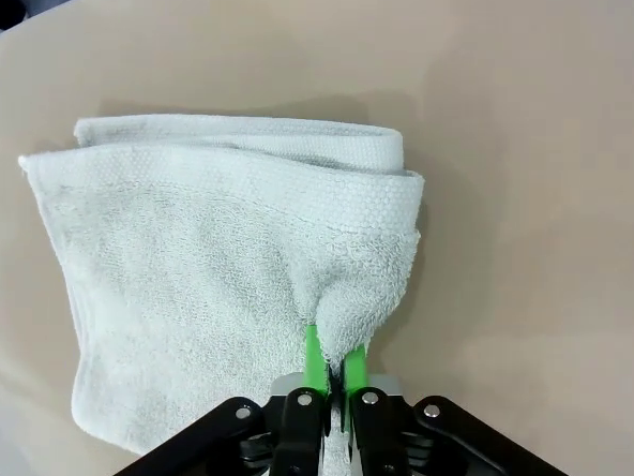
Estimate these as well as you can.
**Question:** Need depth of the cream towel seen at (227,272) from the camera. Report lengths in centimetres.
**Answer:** 14.7 cm

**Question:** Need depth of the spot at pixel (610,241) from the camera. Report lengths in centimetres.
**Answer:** 13.0 cm

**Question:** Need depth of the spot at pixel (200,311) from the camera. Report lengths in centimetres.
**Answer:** 15.6 cm

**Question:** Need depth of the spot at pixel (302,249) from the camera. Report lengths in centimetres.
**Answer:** 13.1 cm

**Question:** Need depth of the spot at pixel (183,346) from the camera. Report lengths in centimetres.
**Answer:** 16.3 cm

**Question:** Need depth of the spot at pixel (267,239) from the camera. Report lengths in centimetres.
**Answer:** 13.9 cm

